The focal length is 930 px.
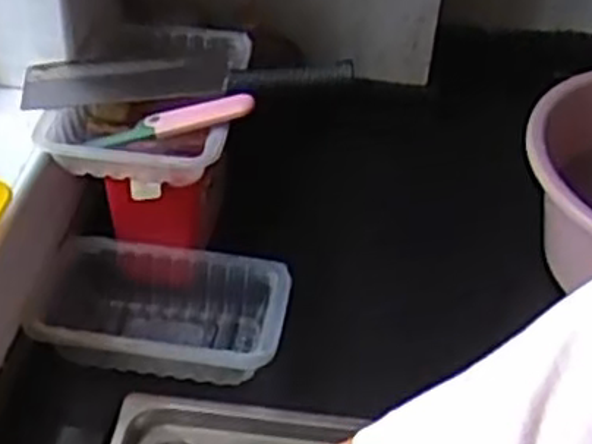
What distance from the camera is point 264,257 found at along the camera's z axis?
0.855 meters

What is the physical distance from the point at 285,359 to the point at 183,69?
27.4 cm

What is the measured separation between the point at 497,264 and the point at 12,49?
0.509 metres

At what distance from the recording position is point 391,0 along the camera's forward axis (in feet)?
3.434

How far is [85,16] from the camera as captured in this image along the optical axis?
101.5cm

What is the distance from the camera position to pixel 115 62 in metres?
0.841

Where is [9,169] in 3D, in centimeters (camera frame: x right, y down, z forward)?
(-26.1, -4.8, 85.7)

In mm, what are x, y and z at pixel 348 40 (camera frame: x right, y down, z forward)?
(66, -229, 1177)

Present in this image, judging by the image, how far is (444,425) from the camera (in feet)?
1.198

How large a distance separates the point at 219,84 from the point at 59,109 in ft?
0.449

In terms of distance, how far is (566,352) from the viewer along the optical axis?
31.9 centimetres

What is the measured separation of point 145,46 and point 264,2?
0.267 metres

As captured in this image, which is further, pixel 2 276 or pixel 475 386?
pixel 2 276

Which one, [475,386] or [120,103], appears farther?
[120,103]

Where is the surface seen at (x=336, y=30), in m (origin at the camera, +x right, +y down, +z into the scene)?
(0.050, -0.238, 1.159)

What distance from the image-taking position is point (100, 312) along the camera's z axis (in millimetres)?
888

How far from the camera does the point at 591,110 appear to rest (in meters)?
0.964

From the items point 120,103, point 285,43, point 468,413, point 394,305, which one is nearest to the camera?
point 468,413

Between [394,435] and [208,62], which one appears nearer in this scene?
[394,435]

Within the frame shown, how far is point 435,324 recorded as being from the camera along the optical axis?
2.945ft

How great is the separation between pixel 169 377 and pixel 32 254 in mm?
170

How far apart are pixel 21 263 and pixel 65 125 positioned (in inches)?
5.43

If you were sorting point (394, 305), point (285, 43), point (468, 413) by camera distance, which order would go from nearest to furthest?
point (468, 413) → point (394, 305) → point (285, 43)
